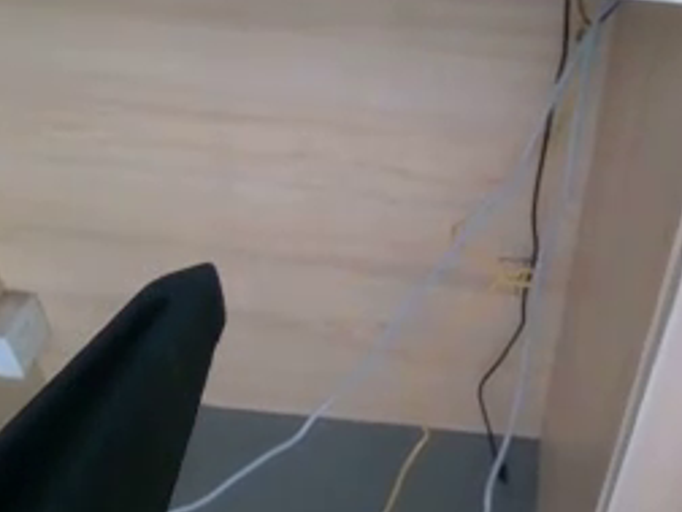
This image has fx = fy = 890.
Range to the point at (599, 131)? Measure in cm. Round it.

85 cm

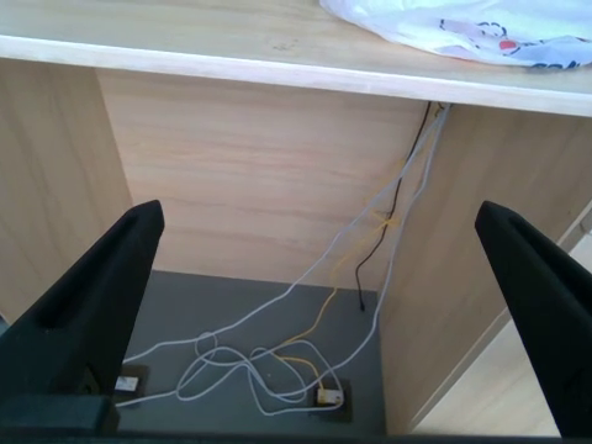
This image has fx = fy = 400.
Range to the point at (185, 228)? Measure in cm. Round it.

122 cm

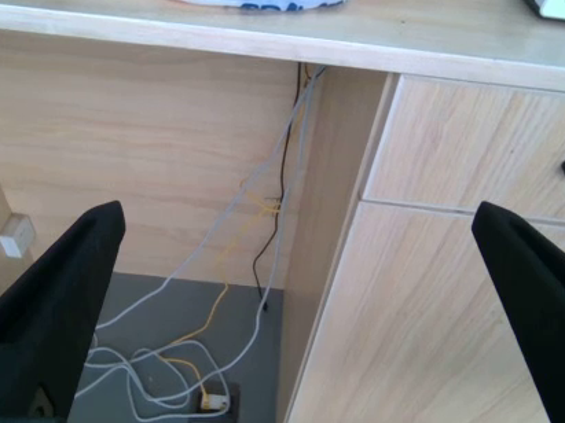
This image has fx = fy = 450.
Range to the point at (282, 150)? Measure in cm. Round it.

102 cm

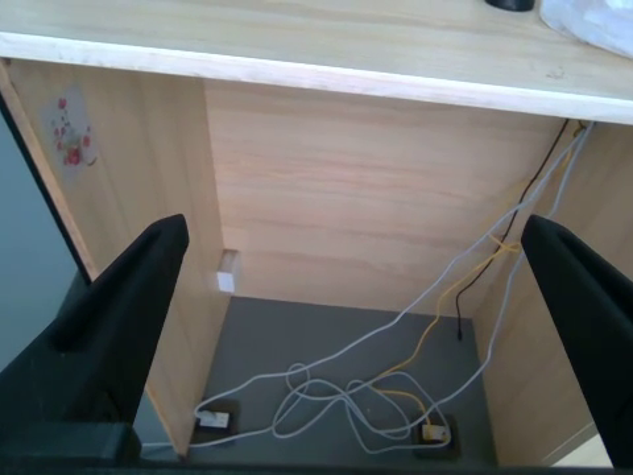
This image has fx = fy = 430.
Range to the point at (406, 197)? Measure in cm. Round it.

104 cm

